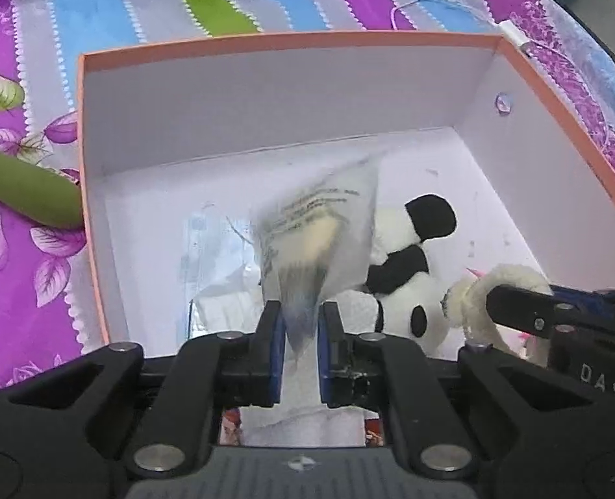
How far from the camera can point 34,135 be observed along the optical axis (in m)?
0.34

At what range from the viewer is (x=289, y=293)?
0.15 meters

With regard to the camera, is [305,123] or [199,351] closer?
[199,351]

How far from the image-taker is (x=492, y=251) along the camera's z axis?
38.7 centimetres

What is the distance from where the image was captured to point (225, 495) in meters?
0.05

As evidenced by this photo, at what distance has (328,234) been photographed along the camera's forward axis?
0.15 metres

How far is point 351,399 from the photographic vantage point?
0.10 metres

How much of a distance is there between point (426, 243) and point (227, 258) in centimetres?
15.7

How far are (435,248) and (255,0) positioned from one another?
0.33m

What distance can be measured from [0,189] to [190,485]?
1.065ft

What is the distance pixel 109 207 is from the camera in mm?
331

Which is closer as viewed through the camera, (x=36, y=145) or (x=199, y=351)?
(x=199, y=351)

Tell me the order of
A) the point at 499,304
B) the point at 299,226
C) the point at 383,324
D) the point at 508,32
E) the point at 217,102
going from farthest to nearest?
the point at 508,32 → the point at 217,102 → the point at 383,324 → the point at 499,304 → the point at 299,226

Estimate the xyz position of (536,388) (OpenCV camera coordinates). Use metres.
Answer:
(0.042, 0.027, 0.081)

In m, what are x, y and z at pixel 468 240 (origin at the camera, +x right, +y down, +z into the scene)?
(0.133, -0.006, 0.388)

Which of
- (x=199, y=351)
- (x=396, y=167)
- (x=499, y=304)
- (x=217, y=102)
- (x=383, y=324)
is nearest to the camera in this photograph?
(x=199, y=351)

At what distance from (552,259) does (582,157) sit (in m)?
0.09

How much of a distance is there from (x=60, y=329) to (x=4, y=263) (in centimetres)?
6.8

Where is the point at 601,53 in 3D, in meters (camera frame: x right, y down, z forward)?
(0.400, -0.254, 0.531)

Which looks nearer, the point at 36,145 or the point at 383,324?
the point at 383,324

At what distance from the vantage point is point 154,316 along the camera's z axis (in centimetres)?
29.9

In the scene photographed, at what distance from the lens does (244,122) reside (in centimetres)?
35.0
